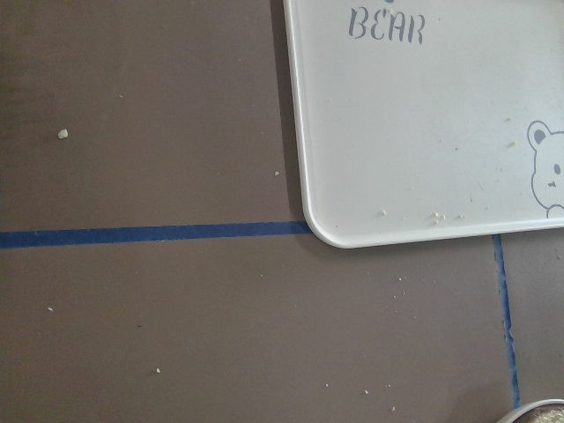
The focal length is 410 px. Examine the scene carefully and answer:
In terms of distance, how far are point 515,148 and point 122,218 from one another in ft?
1.199

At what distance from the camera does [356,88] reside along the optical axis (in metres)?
0.345

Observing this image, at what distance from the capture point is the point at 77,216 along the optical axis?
0.854 feet

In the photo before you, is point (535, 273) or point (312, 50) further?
point (535, 273)

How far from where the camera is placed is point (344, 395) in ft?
1.007

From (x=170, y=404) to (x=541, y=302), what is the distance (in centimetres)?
34.4

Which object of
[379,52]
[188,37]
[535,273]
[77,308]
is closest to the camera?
[77,308]

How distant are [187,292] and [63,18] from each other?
0.202 metres

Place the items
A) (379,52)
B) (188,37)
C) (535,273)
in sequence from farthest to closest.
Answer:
1. (535,273)
2. (379,52)
3. (188,37)

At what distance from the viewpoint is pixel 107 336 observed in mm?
257

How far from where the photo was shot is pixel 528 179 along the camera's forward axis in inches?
15.80

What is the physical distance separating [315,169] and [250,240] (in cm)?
7.6

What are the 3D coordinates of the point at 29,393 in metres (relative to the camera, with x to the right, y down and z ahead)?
(-0.148, 0.105, 0.239)

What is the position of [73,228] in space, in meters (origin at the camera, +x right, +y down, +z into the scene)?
(-0.132, 0.009, 0.259)

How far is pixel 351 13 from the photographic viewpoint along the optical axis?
13.96 inches

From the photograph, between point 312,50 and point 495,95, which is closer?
point 312,50

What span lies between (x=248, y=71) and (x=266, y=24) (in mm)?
45

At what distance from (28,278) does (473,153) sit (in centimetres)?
36.9

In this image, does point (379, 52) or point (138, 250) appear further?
point (379, 52)

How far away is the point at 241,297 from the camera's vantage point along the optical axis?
29.0cm

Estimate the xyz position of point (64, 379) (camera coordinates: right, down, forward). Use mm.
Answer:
(-131, 100, 246)

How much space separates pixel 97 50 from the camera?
0.278 metres

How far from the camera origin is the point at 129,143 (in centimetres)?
27.7
